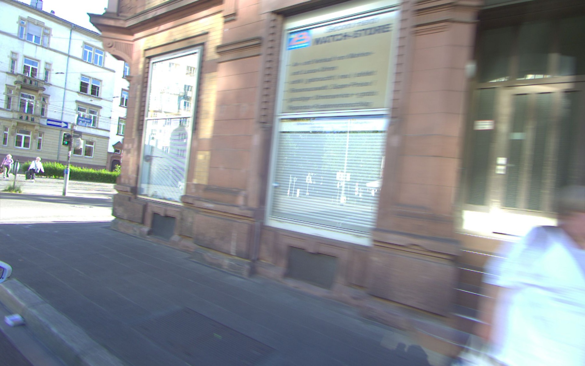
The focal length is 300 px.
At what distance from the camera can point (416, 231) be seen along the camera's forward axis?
328 cm

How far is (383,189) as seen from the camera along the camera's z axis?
3.51 meters

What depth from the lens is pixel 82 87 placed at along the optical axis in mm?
42866

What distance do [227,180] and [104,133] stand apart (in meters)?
43.8

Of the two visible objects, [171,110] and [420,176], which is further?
[171,110]

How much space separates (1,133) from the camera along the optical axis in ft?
108

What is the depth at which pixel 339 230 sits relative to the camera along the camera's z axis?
4032 millimetres

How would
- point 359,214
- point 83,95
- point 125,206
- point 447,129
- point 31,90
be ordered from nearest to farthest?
point 447,129
point 359,214
point 125,206
point 31,90
point 83,95

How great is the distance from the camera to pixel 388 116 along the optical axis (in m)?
3.70

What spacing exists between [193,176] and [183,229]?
0.99 meters

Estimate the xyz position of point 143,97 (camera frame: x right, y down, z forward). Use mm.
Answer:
(-3465, -2087, 6929)

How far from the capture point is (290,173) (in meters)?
4.59

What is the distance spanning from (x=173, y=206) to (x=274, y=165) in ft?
8.92

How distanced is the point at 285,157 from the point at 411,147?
1.95m

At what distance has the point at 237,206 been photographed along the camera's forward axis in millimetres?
4664

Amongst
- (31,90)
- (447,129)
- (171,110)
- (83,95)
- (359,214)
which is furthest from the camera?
(83,95)

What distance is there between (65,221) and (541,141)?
10859 millimetres

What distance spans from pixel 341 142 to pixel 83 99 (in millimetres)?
45245

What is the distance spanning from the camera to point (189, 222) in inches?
222

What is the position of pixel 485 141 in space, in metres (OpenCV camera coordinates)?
(3.05, -0.76, 4.79)

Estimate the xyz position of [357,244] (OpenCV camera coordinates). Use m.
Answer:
(0.83, 0.67, 3.91)

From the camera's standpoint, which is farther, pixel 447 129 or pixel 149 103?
pixel 149 103
